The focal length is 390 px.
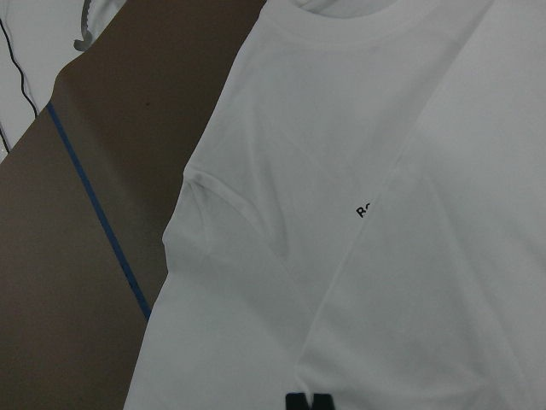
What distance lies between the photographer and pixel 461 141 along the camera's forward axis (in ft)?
0.896

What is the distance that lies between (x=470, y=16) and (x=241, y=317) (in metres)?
0.293

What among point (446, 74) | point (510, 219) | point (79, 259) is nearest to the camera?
point (510, 219)

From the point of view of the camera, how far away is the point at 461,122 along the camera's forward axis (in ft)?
0.899

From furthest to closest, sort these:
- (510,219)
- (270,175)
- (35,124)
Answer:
(35,124)
(270,175)
(510,219)

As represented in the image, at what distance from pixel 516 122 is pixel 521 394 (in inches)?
6.87

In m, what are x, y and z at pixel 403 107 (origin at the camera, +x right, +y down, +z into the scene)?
(0.096, -0.072, 0.293)

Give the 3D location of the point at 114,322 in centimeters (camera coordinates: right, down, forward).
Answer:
(-16.8, 12.5, 41.7)

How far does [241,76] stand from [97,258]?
0.824 ft

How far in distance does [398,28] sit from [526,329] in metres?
0.227

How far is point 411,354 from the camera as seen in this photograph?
26.9 centimetres

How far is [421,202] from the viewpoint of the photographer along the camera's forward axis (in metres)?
0.283

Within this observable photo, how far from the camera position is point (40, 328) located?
47.2 centimetres

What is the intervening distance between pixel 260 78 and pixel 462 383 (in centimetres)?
28.2

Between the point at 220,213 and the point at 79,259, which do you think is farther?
the point at 79,259

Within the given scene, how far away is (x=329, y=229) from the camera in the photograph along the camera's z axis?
31.4cm

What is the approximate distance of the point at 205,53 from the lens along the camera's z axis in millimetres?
380

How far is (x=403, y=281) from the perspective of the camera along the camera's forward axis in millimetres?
285

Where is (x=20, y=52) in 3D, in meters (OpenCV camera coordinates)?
(-0.448, -0.267, 0.694)

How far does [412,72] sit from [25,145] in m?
0.473

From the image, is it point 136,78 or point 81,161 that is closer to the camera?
point 136,78

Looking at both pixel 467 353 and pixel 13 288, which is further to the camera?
pixel 13 288

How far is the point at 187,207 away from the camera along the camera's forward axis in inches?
14.95
